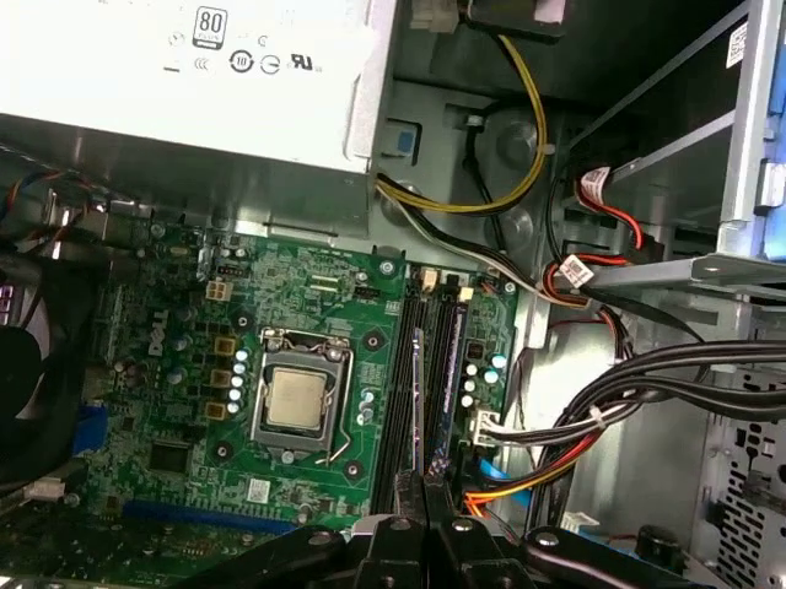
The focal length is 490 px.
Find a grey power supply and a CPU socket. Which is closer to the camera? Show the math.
Grey power supply: at (186, 74), depth ≈ 13.8 cm
CPU socket: at (296, 398), depth ≈ 27.4 cm
Comparison: 13.8 < 27.4
Closer: grey power supply
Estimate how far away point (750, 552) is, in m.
0.279
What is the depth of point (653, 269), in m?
0.175
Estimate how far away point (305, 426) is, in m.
0.275
